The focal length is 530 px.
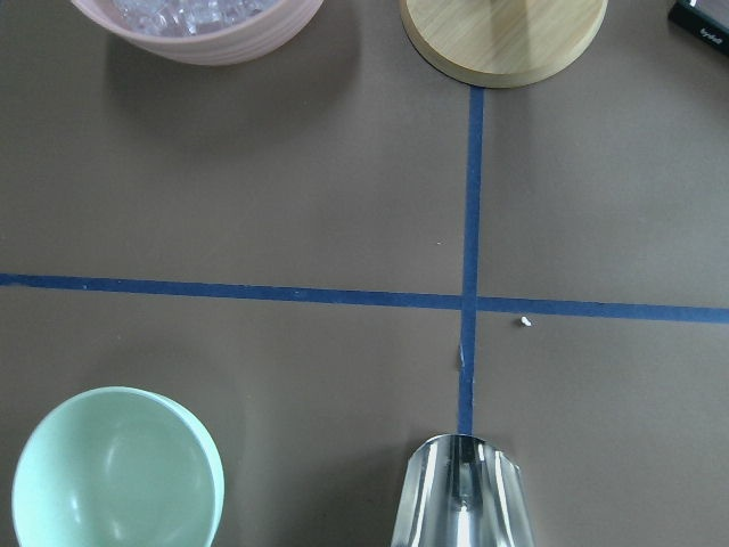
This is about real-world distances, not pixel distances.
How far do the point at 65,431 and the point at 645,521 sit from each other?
38.5 cm

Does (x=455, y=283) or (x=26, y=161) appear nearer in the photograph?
(x=455, y=283)

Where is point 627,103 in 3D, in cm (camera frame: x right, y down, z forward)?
(18.3, -11.8, 36.9)

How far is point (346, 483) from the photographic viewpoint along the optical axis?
362 mm

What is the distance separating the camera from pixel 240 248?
1.276 ft

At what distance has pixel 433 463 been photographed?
0.344 metres

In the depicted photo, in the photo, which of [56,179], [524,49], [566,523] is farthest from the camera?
[56,179]

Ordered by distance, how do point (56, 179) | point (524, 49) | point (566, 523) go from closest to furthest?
1. point (566, 523)
2. point (524, 49)
3. point (56, 179)

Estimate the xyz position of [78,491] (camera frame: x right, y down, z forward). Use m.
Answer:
(-0.203, 0.155, 0.371)

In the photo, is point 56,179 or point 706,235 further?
point 56,179

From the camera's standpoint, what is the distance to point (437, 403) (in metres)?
0.361

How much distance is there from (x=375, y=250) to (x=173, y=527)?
241 millimetres

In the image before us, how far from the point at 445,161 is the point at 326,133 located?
9.1cm

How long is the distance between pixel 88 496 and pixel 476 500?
0.270 meters

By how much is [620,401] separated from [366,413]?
16.9 centimetres

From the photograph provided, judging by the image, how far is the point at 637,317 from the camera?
13.90 inches

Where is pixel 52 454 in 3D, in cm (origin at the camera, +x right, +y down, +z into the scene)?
(-21.0, 12.2, 35.2)

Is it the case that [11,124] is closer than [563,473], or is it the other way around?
[563,473]

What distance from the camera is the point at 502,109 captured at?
0.379m

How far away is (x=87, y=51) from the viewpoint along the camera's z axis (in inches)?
16.59

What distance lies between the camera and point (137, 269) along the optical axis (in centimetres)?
39.6

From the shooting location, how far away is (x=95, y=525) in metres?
0.369

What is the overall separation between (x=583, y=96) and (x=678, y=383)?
20.6 centimetres
